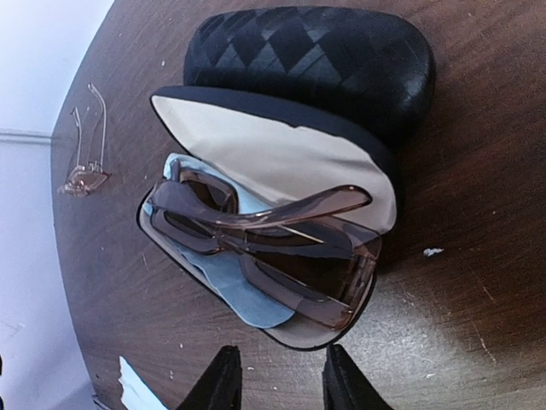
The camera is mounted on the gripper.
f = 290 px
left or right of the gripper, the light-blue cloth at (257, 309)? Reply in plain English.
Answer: To grasp the light-blue cloth, the jaws have to slide left.
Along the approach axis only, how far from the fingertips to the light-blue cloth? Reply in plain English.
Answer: The forward distance from the fingertips along the gripper's pointing direction to the light-blue cloth is 1.1 in.
